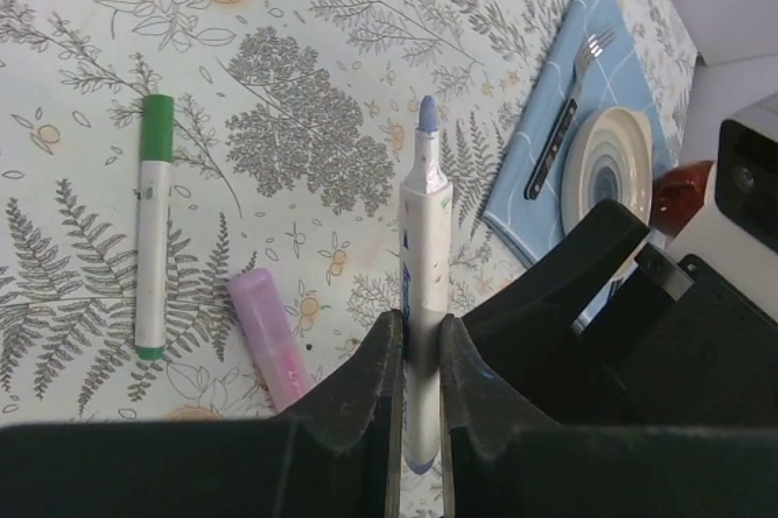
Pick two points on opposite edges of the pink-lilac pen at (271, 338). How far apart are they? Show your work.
Physical size ≈ 2.3 cm
Opposite edges: (248, 347), (291, 331)
Size in pixels = √((291 − 248)² + (347 − 331)²) = 46 px
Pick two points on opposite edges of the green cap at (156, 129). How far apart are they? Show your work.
Physical size ≈ 3.0 cm
Opposite edges: (156, 94), (156, 160)
Size in pixels = 160 − 94 = 66 px
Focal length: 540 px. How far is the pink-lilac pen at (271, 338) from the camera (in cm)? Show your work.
Distance = focal length × physical size / size in pixels = 540 × 2.3 / 46 = 27.0 cm
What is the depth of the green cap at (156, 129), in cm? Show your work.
Distance = focal length × physical size / size in pixels = 540 × 3.0 / 66 = 24.5 cm
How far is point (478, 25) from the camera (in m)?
0.418
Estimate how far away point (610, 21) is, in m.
0.563
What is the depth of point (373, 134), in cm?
34.8
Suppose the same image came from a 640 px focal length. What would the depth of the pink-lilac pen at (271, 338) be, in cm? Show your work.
Distance = focal length × physical size / size in pixels = 640 × 2.3 / 46 = 32.0 cm
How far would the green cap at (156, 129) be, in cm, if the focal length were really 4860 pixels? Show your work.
Distance = focal length × physical size / size in pixels = 4860 × 3.0 / 66 = 220.9 cm
